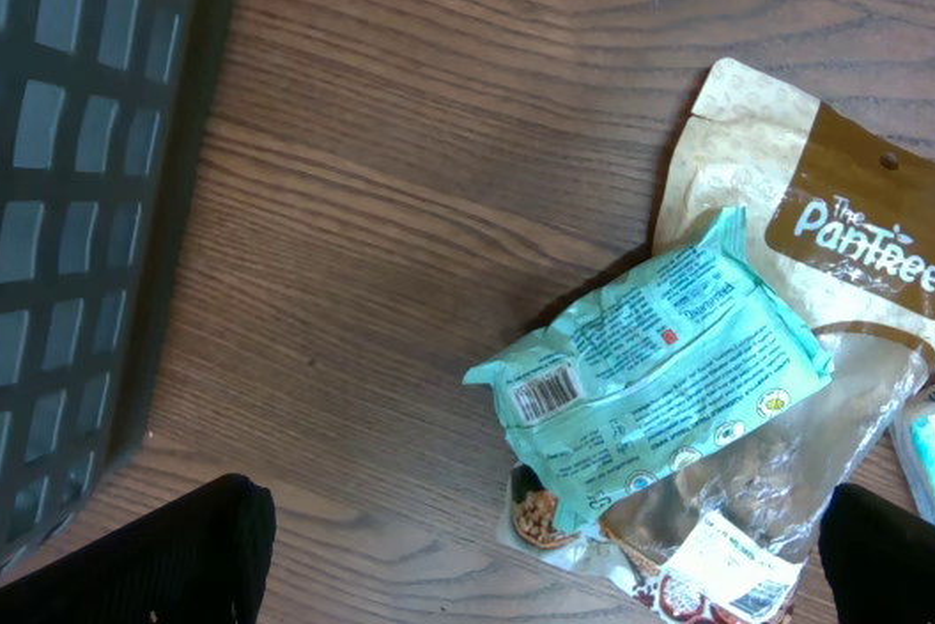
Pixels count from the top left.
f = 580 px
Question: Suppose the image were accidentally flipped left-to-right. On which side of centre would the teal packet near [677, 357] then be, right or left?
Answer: left

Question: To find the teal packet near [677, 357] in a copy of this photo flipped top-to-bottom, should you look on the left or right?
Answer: right

